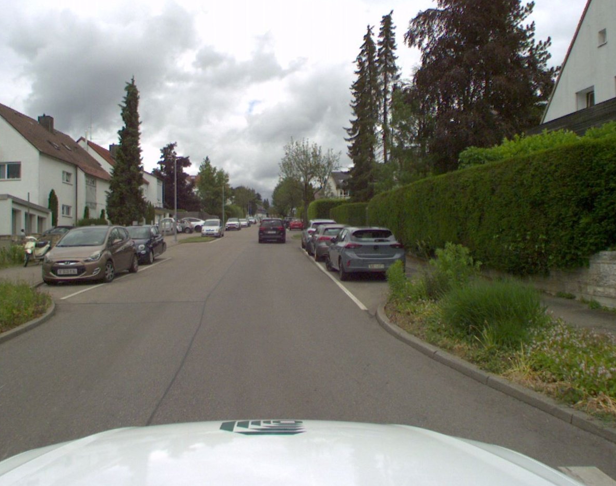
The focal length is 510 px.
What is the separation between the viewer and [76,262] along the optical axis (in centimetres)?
1271

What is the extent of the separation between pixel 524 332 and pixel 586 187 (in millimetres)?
4334

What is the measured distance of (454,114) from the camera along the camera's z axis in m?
34.2

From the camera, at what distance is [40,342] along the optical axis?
6556 millimetres

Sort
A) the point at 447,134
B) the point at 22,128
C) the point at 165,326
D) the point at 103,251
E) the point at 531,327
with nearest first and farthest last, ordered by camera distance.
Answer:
the point at 531,327, the point at 165,326, the point at 103,251, the point at 447,134, the point at 22,128

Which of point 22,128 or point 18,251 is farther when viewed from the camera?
point 22,128

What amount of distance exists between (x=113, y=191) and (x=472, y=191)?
109ft

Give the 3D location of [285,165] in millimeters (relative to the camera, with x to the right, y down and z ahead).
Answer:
(-2087, -6236, 40944)

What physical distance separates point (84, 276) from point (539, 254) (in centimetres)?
1068

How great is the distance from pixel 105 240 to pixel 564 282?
11.1 m

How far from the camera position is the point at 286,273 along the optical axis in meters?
15.2

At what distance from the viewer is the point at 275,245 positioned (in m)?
28.7

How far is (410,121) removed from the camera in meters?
36.3

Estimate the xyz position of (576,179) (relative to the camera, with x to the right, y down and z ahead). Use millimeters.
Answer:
(4586, -1097, 9360)

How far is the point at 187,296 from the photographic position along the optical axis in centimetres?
1040

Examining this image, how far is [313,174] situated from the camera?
37.6 m

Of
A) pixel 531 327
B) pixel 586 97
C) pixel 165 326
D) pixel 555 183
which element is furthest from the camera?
pixel 586 97

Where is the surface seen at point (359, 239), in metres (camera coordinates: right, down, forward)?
(1.26, -0.10, 13.50)

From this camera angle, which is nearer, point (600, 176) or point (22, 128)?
point (600, 176)

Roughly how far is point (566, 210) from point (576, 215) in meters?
0.20

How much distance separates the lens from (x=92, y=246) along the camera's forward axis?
13.4 meters

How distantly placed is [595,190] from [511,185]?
2051mm

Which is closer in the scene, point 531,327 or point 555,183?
point 531,327
